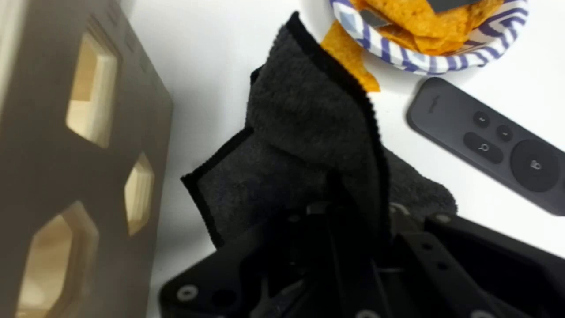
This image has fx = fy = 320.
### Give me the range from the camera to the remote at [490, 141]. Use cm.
24 cm

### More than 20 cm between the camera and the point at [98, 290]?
nope

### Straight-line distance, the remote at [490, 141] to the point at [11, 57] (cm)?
27 cm

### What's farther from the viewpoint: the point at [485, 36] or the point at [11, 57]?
the point at [485, 36]

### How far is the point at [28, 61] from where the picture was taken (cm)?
8 cm

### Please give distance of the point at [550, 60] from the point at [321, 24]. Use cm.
19 cm

